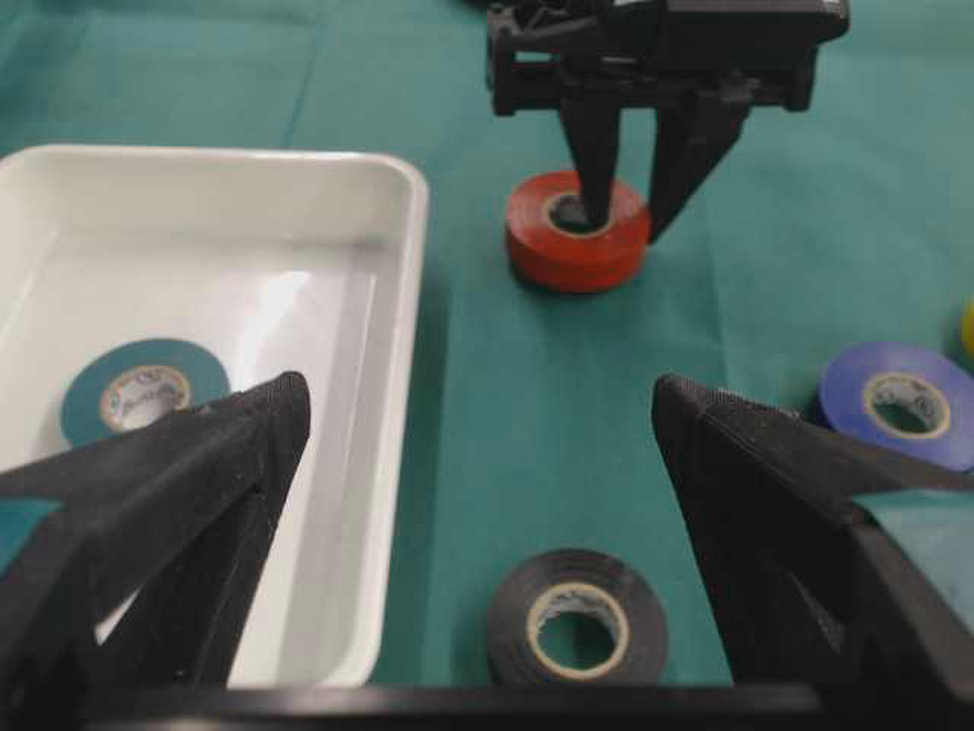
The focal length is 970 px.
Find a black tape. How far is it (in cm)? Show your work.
Pixel: (566, 577)
Edge pixels: (489, 617), (664, 617)
Apparent span = 664 − 489 = 175 px
Actual span ≈ 6.5 cm
Distance from the camera = focal length × actual span / apparent span = 970 × 6.5 / 175 = 36.0 cm
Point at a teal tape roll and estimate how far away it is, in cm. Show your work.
Pixel: (146, 379)
Edge pixels: (61, 413), (213, 356)
Apparent span = √((213 − 61)² + (413 − 356)²) = 162 px
Actual span ≈ 6.8 cm
Distance from the camera = focal length × actual span / apparent span = 970 × 6.8 / 162 = 40.7 cm
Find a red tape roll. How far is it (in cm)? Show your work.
Pixel: (559, 259)
Edge pixels: (508, 217), (646, 249)
Apparent span = √((646 − 508)² + (249 − 217)²) = 142 px
Actual span ≈ 7.3 cm
Distance from the camera = focal length × actual span / apparent span = 970 × 7.3 / 142 = 49.9 cm
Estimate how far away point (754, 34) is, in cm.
36.7
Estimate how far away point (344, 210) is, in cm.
51.0
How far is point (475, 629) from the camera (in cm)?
37.8
